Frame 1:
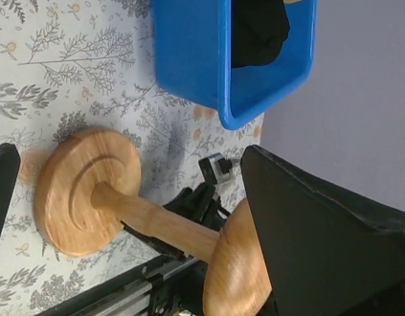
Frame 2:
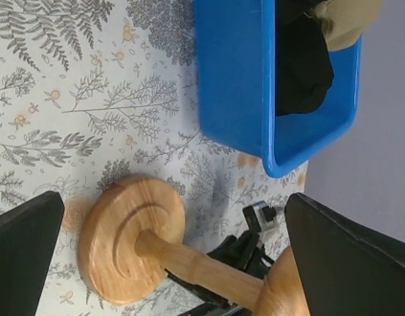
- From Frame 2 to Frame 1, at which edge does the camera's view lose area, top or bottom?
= top
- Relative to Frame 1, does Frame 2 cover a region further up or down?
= up
